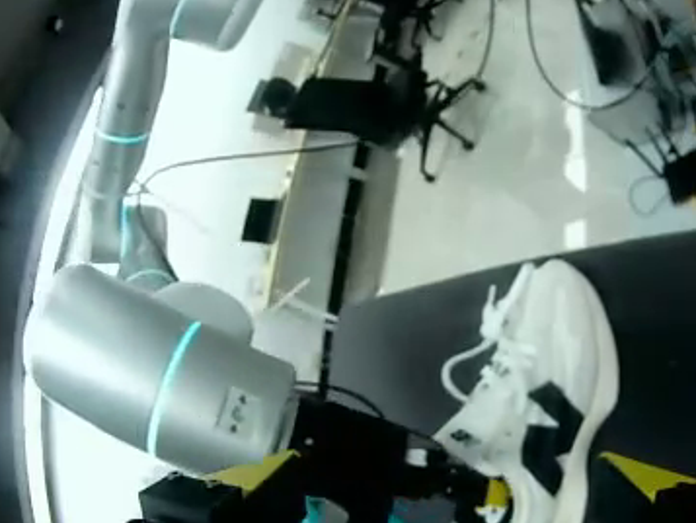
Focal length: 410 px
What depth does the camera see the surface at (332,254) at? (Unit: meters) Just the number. 3.50
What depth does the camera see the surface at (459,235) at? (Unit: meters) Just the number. 1.99
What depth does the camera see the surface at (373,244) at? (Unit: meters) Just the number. 3.09
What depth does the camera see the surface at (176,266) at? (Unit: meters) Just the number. 2.99
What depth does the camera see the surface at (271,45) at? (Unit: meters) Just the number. 3.53
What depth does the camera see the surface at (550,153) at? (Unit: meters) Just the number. 1.47
